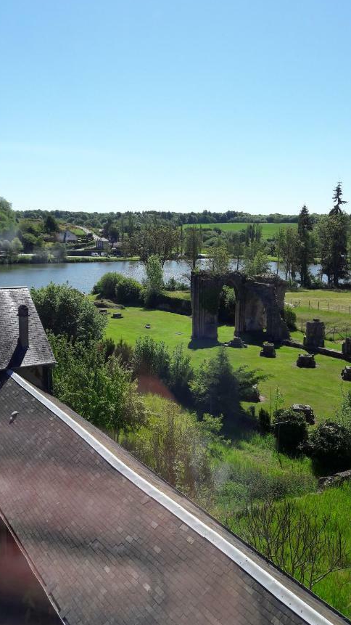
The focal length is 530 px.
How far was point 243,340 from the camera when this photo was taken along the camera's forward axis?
42.2m

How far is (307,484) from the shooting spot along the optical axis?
62.0ft

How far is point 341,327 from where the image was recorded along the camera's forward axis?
4502 centimetres

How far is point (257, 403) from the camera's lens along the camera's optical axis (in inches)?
1081

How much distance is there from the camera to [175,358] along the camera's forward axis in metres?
29.0

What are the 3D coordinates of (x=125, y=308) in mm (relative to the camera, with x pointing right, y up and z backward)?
(-5591, 392, -58547)

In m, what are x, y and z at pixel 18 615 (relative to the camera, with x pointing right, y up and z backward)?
(-3.13, -6.04, -10.45)

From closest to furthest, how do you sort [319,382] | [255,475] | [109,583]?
[109,583] → [255,475] → [319,382]

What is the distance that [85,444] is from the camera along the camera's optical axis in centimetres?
1173

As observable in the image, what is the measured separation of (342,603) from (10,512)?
24.5ft

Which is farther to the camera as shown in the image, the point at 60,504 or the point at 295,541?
the point at 295,541

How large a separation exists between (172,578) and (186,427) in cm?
1117

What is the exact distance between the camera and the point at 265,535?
11.1m

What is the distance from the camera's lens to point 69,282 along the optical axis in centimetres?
7642

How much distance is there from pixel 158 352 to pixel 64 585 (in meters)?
21.4

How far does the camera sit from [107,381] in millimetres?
20821

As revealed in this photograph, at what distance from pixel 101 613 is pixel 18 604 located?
152 inches

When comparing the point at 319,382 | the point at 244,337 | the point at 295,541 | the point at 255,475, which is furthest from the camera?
the point at 244,337

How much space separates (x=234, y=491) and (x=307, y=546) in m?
6.00

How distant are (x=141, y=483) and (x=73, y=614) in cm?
254

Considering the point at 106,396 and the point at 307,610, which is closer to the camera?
the point at 307,610

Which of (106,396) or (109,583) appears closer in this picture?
(109,583)

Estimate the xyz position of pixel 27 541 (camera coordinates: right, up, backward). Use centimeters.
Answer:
(-281, -436, -999)
